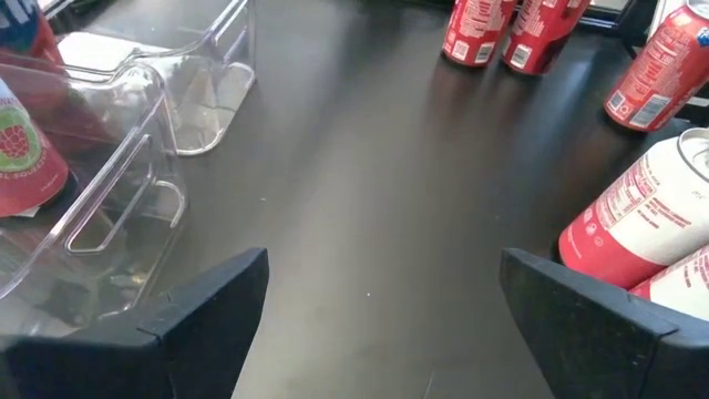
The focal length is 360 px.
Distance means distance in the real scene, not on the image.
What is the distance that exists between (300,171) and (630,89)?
0.354 metres

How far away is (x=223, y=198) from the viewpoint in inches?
11.53

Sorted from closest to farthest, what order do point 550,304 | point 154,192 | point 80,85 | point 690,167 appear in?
point 550,304, point 690,167, point 80,85, point 154,192

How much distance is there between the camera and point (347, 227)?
0.289m

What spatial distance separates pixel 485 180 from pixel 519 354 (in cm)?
15.5

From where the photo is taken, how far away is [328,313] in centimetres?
24.6

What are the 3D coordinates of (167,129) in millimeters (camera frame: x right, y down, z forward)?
(-121, -48, 228)

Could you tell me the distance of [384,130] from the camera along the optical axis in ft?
1.183

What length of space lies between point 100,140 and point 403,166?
0.268 meters

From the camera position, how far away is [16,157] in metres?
0.232

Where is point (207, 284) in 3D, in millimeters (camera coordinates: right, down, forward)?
(-33, 18, 80)

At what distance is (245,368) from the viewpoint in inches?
8.70

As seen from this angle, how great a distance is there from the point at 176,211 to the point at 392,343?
0.191m

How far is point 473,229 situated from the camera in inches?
11.82

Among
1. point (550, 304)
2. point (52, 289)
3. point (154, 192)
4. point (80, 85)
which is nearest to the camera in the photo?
point (550, 304)

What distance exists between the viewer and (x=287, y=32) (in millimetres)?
450

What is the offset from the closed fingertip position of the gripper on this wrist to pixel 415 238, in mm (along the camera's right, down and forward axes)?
(37, 8, 180)

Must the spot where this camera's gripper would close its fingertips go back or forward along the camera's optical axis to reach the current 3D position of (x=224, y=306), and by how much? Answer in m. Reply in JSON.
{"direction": "back", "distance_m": 0.030}

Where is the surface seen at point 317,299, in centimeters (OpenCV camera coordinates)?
(-2.8, 6.6, 25.2)

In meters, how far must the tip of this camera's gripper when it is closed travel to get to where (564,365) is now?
0.050

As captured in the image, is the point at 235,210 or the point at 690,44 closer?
the point at 235,210

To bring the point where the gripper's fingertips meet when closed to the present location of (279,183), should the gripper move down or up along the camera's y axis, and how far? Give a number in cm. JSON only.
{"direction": "up", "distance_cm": 3.7}

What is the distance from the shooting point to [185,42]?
1.366 ft

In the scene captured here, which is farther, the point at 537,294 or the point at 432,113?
the point at 432,113

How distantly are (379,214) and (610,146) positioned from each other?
277 mm

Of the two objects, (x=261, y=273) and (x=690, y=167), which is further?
(x=690, y=167)

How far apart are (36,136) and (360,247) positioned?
24.0 cm
